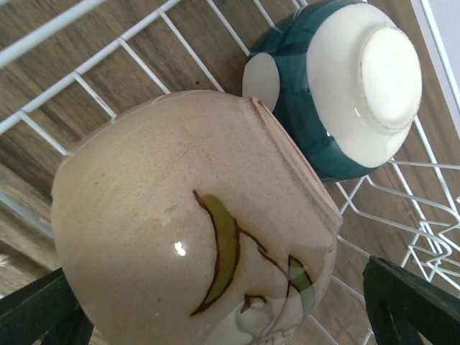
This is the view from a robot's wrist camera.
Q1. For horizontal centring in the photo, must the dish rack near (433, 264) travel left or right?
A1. Left

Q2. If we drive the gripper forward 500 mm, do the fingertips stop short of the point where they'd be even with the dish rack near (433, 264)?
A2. No

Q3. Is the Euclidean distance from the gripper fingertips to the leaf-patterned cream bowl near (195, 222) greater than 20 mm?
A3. Yes

